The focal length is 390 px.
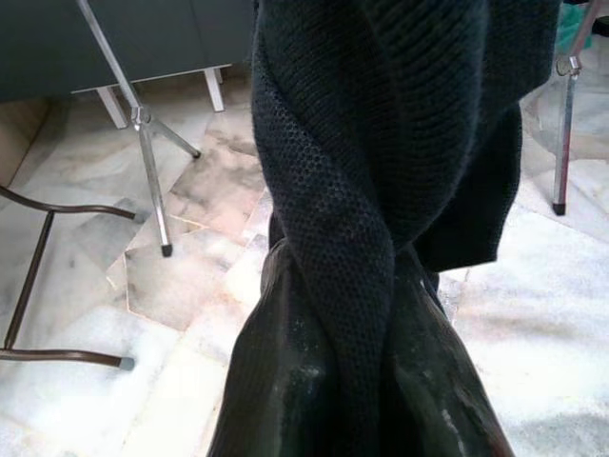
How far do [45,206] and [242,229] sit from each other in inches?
20.31

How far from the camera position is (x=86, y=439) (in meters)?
0.745

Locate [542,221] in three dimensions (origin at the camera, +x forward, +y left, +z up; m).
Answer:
(1.015, -0.627, 0.018)

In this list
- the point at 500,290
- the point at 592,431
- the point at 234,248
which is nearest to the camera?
the point at 592,431

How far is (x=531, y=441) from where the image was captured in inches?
27.14

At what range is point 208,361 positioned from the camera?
826mm

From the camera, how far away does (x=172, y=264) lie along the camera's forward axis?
1.012 metres

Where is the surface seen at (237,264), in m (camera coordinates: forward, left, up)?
(0.995, 0.184, -0.094)

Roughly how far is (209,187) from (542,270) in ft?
3.151

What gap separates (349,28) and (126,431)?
89.3 cm

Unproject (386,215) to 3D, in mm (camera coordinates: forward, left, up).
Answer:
(66, -14, 2)

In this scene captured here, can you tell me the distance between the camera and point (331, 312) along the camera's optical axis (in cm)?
5.7

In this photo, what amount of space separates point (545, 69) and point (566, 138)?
1093 mm

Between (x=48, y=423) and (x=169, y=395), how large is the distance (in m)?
0.249

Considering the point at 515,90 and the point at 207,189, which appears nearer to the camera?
the point at 515,90

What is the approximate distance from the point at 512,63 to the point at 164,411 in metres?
0.867

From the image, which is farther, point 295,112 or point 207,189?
point 207,189

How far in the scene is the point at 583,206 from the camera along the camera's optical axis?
1.041 m

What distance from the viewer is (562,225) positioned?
100.1 centimetres

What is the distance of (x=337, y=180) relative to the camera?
57 mm

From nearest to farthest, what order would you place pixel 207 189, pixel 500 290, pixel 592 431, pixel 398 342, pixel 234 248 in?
pixel 398 342
pixel 592 431
pixel 500 290
pixel 234 248
pixel 207 189

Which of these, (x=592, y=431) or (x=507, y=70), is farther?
(x=592, y=431)

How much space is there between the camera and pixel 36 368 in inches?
33.33
